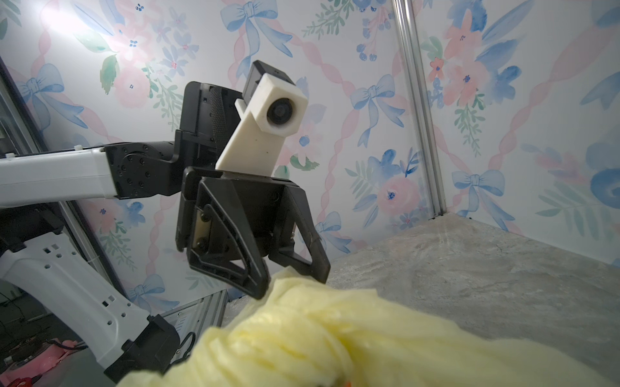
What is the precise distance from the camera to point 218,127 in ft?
0.705

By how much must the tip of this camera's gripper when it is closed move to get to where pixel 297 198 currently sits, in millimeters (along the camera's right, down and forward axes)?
(0, -47, 80)

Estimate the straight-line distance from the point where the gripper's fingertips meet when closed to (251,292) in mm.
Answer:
33

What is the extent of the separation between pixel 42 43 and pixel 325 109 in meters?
0.685

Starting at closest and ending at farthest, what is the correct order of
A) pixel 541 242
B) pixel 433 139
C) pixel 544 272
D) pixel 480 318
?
pixel 480 318 < pixel 544 272 < pixel 541 242 < pixel 433 139

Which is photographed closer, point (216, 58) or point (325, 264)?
point (325, 264)

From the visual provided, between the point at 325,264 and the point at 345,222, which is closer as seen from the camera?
the point at 325,264

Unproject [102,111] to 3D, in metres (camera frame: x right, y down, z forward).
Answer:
(-0.479, -0.191, 0.537)

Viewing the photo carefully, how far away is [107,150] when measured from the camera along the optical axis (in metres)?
0.224

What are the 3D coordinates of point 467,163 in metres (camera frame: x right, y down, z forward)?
(0.450, -0.073, 0.569)

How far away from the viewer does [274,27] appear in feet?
1.820

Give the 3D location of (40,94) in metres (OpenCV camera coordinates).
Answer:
(-0.611, -0.223, 0.516)

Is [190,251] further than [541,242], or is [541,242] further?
[541,242]

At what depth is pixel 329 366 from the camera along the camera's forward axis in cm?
6.7

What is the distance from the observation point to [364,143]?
2.134 feet

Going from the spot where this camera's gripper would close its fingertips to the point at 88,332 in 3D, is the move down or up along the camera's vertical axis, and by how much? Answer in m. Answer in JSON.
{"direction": "down", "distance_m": 0.130}

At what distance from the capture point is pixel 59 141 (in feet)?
1.757

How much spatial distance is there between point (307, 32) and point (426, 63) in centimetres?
33.4

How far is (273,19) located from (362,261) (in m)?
0.628

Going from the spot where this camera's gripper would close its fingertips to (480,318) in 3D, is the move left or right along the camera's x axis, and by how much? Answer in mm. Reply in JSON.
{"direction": "right", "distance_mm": 293}

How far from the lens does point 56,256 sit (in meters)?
0.299

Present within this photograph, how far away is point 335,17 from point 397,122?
320 mm

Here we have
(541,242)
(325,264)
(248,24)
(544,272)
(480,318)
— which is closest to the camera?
(325,264)

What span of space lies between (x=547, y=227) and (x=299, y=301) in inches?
24.79

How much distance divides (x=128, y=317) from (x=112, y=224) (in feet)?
1.232

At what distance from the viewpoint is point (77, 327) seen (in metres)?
0.300

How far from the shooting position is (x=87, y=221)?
581mm
